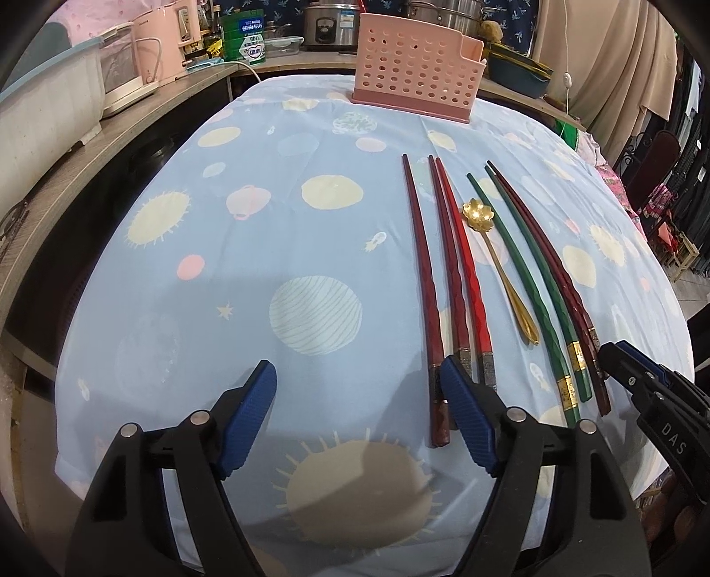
(1) camera to the spot at pixel (x=463, y=151) distance pls
(in mm) Roughly is fine.
Solution: 258 mm
(2) camera to the spot at pixel (x=557, y=305) distance pls
(in mm) Roughly is fine.
Solution: 150 mm
(3) camera to the spot at pixel (x=150, y=411) distance pls
(in mm) Roughly is fine.
Solution: 99 mm
